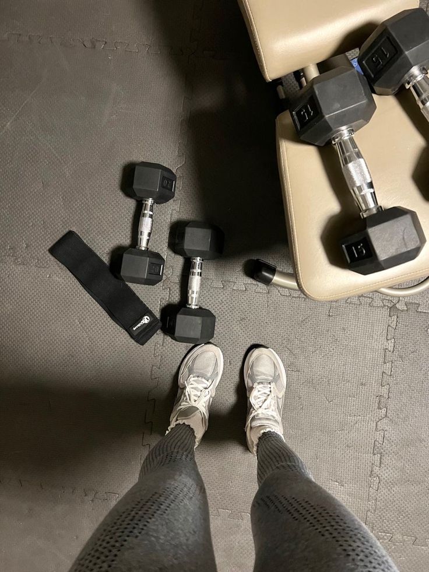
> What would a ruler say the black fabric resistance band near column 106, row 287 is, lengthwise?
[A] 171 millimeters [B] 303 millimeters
[B] 303 millimeters
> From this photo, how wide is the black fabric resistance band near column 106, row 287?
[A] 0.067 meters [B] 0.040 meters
[A] 0.067 meters
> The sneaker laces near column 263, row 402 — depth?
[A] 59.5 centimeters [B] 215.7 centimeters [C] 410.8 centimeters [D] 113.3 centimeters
[D] 113.3 centimeters
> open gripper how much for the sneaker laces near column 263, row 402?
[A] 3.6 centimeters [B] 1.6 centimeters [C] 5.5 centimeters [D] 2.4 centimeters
[C] 5.5 centimeters
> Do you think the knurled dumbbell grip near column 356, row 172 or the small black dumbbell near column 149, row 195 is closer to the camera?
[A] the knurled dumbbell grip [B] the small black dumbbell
[A] the knurled dumbbell grip
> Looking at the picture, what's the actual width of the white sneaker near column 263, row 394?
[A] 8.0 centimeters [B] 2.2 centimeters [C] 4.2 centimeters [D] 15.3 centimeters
[A] 8.0 centimeters
